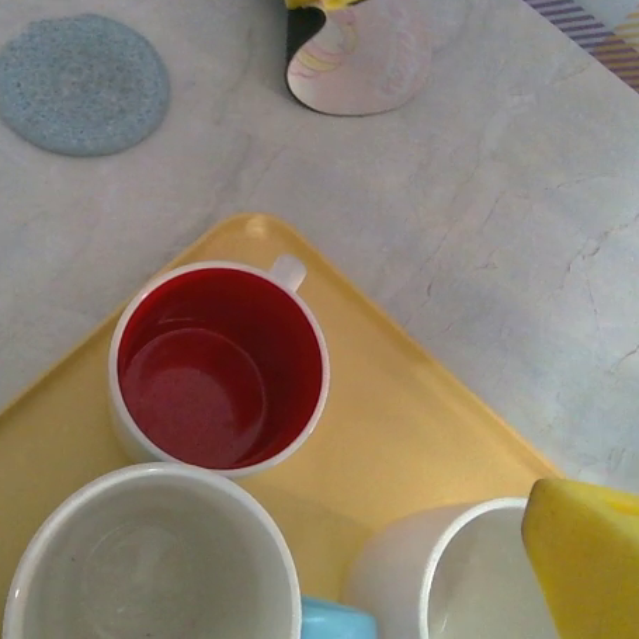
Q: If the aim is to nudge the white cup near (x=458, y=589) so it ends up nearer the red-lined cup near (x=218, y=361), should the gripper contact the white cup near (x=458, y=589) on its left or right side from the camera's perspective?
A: Right.
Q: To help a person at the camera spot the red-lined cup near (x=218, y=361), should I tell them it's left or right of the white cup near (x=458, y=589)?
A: Left.
